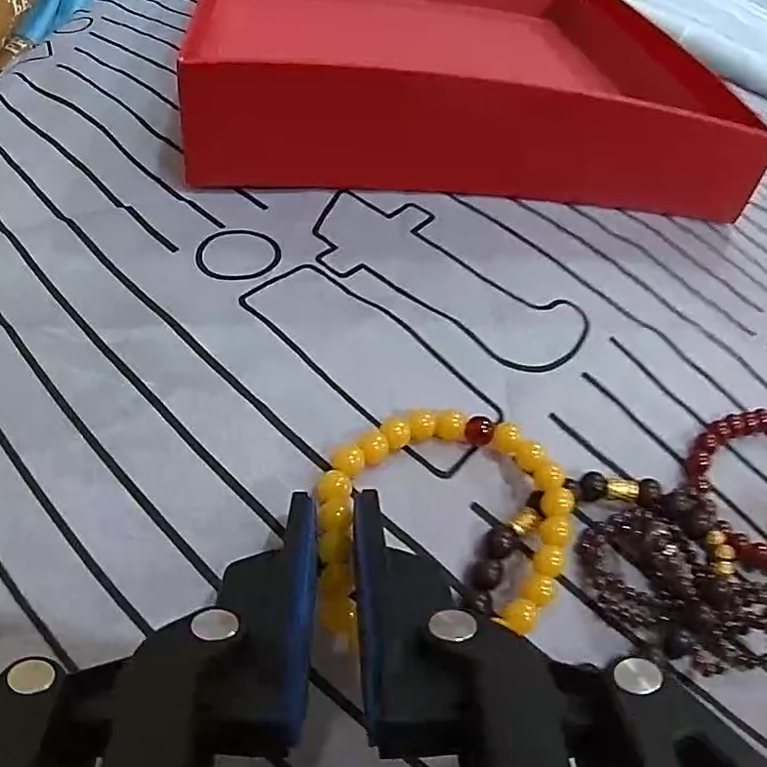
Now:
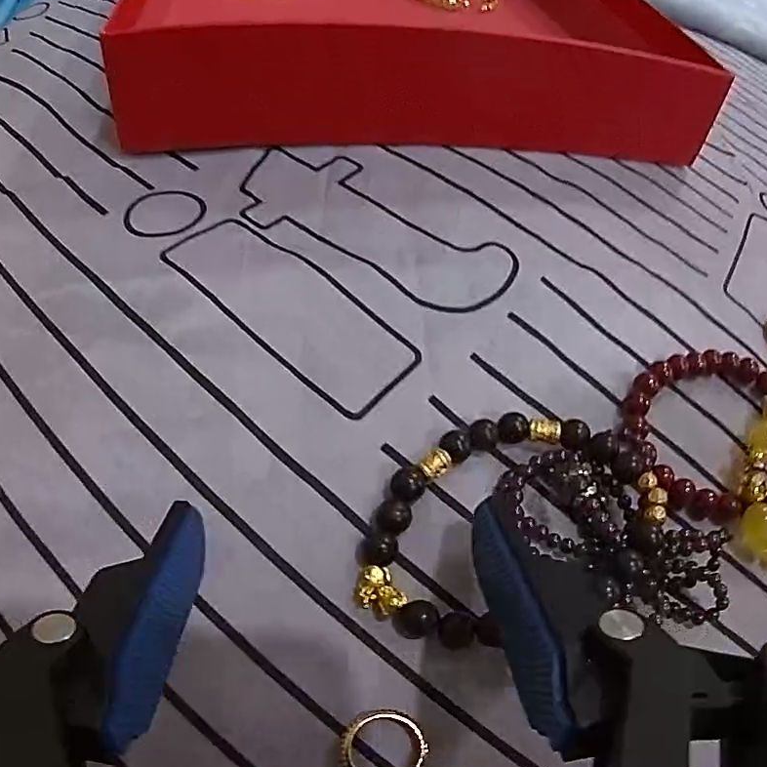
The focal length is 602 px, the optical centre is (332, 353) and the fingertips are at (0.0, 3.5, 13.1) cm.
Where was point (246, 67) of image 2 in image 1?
[325, 110]
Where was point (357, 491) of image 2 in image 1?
[450, 550]
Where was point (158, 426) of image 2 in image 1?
[248, 482]
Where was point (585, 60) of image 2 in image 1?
[644, 120]
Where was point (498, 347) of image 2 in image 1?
[573, 407]
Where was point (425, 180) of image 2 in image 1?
[495, 232]
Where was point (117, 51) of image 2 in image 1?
[191, 81]
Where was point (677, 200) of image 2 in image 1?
[724, 258]
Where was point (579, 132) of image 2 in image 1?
[635, 188]
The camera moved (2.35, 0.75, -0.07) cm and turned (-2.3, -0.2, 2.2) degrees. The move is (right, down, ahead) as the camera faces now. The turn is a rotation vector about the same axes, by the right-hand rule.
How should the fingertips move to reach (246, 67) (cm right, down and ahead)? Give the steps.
In image 1: (325, 110)
Lens distortion: too large to triangulate
Estimated depth ≈ 17.8 cm
Right of the camera ≈ -2.8 cm
Down from the camera ≈ -9.2 cm
From the fingertips = (right, down, depth) − fingertips = (-2.8, -9.2, 17.8) − (0.0, 3.5, 13.1) = (-2.8, -12.7, 4.7) cm
Is that point where the fingertips would close? no
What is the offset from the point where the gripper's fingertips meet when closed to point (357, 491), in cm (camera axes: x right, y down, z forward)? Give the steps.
In image 1: (450, 550)
Lens distortion: small
With the camera's turn undone = (450, 550) rotated by (2.3, 0.2, -2.2) degrees = (458, 519)
Shift in x = 458 − 357 = 101 px
Pixels from centre = 458 − 332 = 126 px
Depth = (focal length × move right − pixels from centre × move ahead) / shift = (602 × 2.35 − 126 × (-0.07)) / 101 = (1414.7 − (-8.82)) / 101 = 1423.52 / 101 = 14.1 cm
Right of the camera = (x − centre x) × depth / focal length = (357 − 332) × 14.1 / 602 = 0.6 cm
Down from the camera = (y − centre y) × depth / focal length = (491 − 353) × 14.1 / 602 = 3.2 cm
From the fingertips = (right, down, depth) − fingertips = (0.6, 3.2, 14.1) − (0.0, 3.5, 13.1) = (0.6, -0.3, 1.0) cm
Is that point where the fingertips would close? maybe
